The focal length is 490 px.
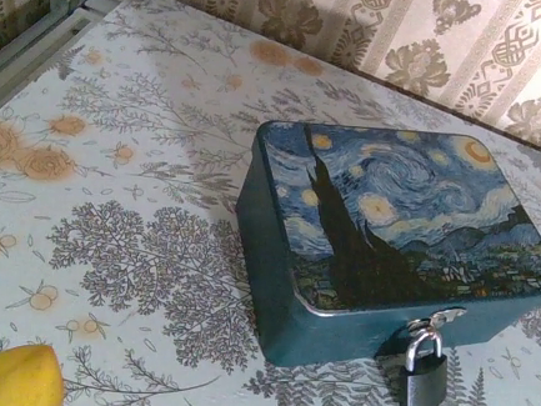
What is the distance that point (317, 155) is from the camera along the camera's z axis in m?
0.290

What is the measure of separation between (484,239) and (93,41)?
349 mm

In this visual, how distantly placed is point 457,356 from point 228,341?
0.153 meters

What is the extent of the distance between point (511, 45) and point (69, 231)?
0.418 metres

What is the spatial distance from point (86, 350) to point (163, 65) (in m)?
0.254

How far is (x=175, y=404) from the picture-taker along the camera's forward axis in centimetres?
25.6

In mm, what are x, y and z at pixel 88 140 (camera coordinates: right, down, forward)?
(-129, -44, 349)

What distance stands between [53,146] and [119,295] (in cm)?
12.2

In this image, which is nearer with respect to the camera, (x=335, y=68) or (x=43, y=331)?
(x=43, y=331)

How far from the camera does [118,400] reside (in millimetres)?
250

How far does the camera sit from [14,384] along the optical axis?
0.276ft

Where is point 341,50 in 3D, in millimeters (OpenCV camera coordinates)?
(75, -159, 501)

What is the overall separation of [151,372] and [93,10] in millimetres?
360

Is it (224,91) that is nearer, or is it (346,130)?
(346,130)

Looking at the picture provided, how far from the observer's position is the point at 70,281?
11.10 inches

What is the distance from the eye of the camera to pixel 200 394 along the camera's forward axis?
0.263 m

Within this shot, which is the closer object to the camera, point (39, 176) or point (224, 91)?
point (39, 176)

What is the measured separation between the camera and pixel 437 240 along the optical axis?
0.897 feet

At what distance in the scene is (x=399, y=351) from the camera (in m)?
0.304

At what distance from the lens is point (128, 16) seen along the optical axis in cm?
45.4

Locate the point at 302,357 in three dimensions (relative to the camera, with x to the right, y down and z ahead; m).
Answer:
(0.019, 0.087, 0.275)
